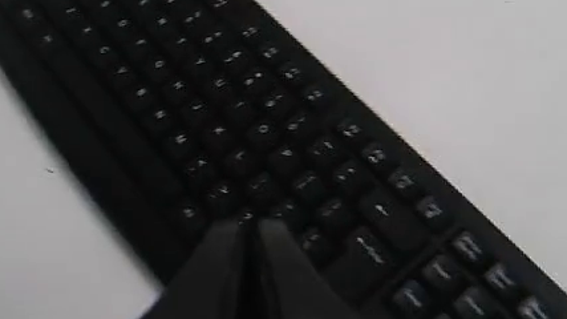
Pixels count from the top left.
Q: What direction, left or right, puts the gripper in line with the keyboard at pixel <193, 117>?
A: left
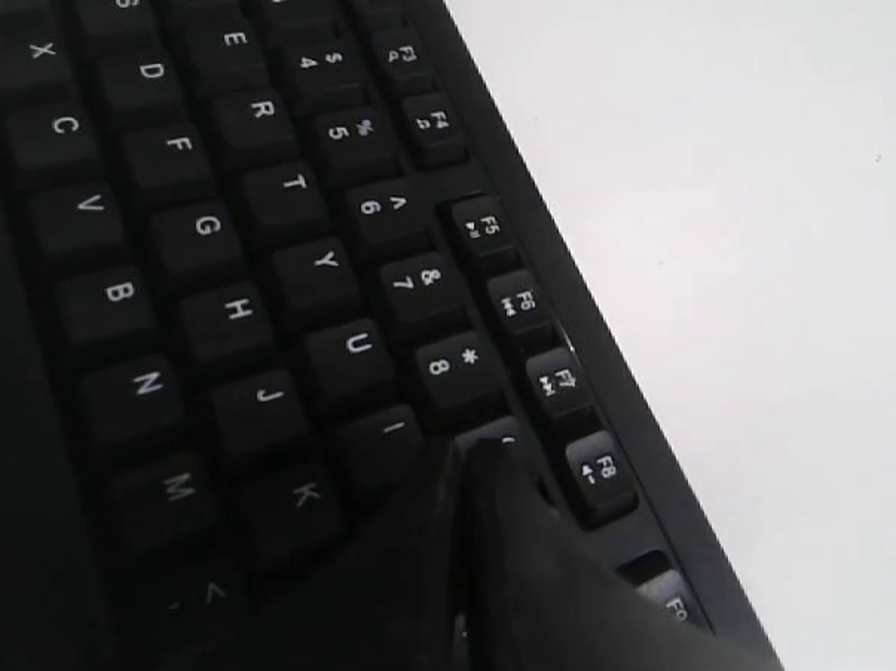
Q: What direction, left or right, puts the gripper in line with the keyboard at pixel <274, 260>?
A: left
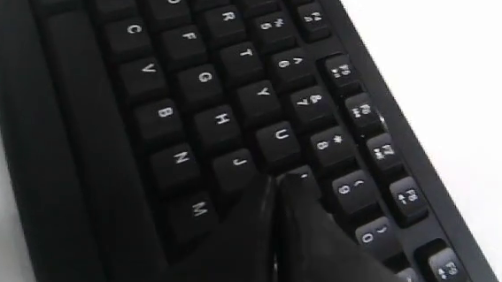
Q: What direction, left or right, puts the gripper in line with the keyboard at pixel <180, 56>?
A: left
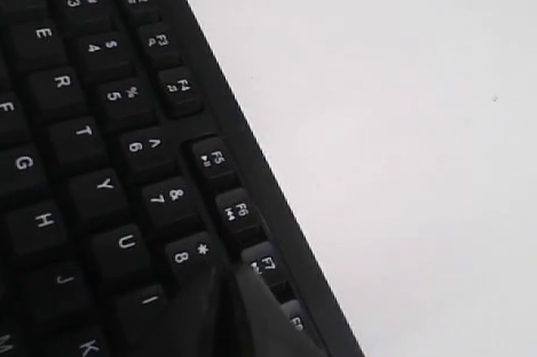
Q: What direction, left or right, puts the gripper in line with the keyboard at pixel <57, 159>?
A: left
